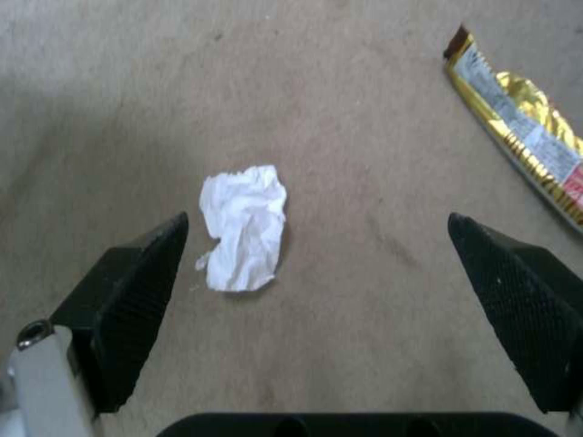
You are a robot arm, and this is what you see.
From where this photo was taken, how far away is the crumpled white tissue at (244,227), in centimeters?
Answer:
~26.4 cm
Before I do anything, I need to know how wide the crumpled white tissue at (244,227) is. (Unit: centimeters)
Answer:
~7.7 cm
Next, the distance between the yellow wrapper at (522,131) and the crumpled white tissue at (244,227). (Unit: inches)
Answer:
~11.4 in
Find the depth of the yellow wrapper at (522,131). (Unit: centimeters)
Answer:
~29.9 cm
